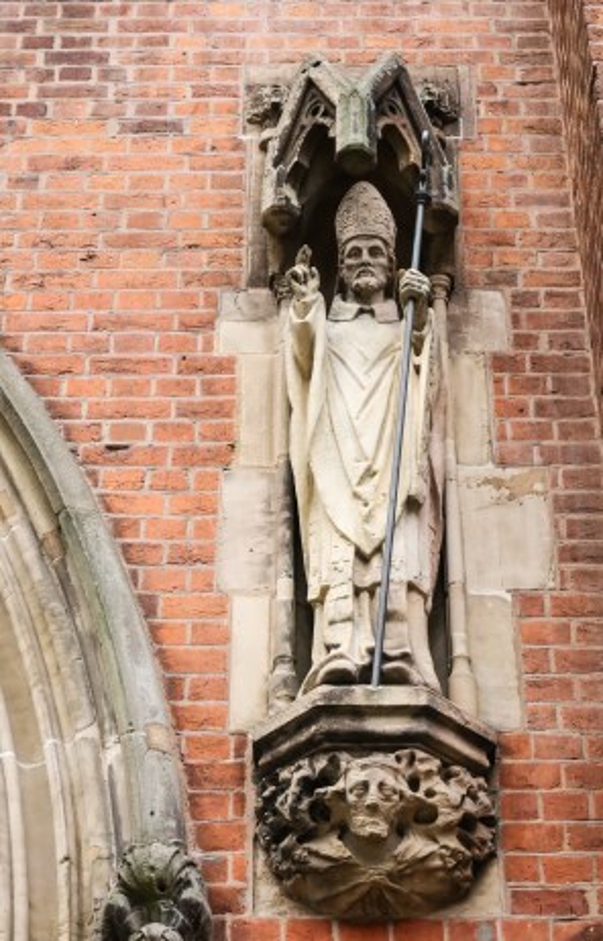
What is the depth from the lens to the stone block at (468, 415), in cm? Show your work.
Edge pixels: (468, 352), (473, 465)
True size across the line of sight ~ 32.7 cm
Size in pixels = sqrt((473 - 468)**2 + (465 - 352)**2) = 113 px
Focal length ~ 2020 px
Distance from the camera = focal length * true size / size in pixels = 2020 * 32.7 / 113 = 584.5 cm
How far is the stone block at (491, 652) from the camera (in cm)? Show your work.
Edge pixels: (488, 592), (500, 730)
True size across the line of sight ~ 36.4 cm
Size in pixels = sqrt((500 - 488)**2 + (730 - 592)**2) = 139 px
Distance from the camera = focal length * true size / size in pixels = 2020 * 36.4 / 139 = 529.0 cm
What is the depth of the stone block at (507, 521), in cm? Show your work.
Edge pixels: (506, 467), (506, 592)
True size across the line of sight ~ 34.6 cm
Size in pixels = 592 - 467 = 125 px
Distance from the camera = focal length * true size / size in pixels = 2020 * 34.6 / 125 = 559.1 cm
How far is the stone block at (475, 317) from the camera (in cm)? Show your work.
Edge pixels: (479, 289), (479, 352)
True size across the line of sight ~ 19.1 cm
Size in pixels = 352 - 289 = 63 px
Distance from the camera = focal length * true size / size in pixels = 2020 * 19.1 / 63 = 612.4 cm
